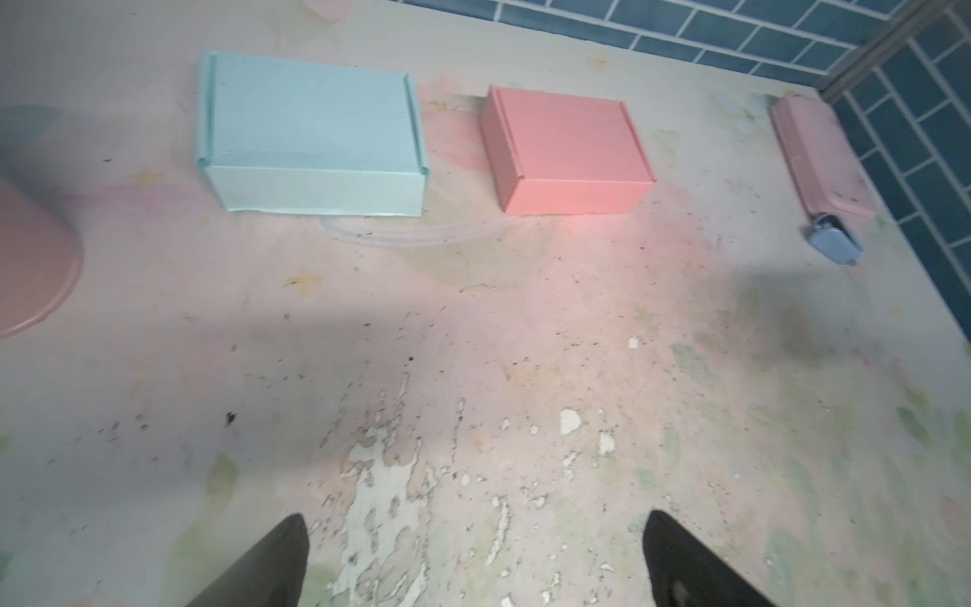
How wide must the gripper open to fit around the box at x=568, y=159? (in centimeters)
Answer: Approximately 11.4 cm
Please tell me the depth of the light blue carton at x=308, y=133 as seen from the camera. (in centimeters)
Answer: Approximately 25.3 cm
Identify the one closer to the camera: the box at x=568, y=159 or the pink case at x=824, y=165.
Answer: The box
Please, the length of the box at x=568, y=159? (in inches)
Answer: Approximately 6.3 in
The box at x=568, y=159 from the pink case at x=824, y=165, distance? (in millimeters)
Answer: Approximately 411 mm
